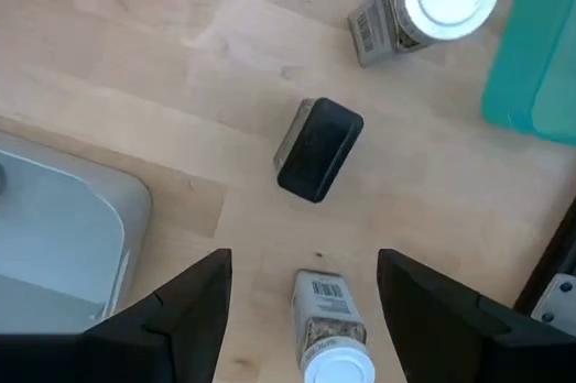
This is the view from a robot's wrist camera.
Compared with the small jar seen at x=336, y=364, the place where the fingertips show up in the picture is higher.
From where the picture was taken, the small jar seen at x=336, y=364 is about 22 cm away.
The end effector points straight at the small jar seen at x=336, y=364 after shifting 3 cm right and 11 cm down.
